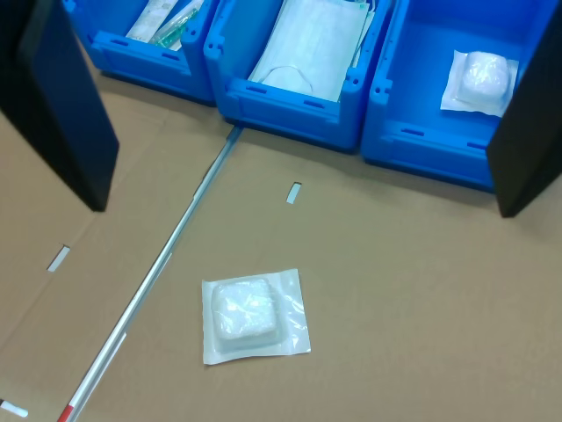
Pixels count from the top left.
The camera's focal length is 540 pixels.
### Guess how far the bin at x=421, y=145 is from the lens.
0.495 metres

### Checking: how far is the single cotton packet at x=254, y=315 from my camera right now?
0.427 metres

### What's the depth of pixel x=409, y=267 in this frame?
0.485 metres

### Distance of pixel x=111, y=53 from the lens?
0.576 metres

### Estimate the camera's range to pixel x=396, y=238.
0.503 metres

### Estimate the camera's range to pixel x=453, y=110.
0.582 metres

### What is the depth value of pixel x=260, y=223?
0.511 metres

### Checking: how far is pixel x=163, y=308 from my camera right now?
0.459 metres

